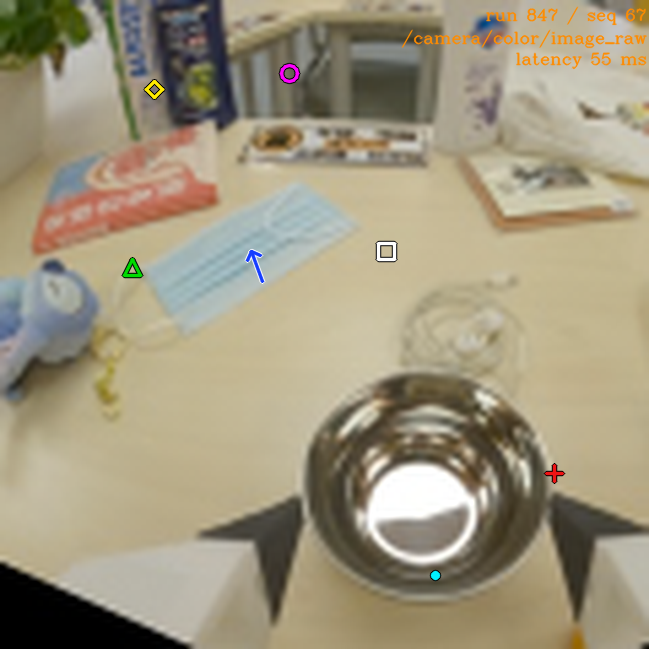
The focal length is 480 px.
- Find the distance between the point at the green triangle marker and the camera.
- 38.5 cm
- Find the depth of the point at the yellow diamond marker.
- 48.5 cm
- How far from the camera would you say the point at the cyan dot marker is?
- 19.6 cm
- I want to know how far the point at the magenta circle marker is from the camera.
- 102.2 cm
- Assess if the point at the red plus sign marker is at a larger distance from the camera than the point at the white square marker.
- No
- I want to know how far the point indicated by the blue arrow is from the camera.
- 38.3 cm
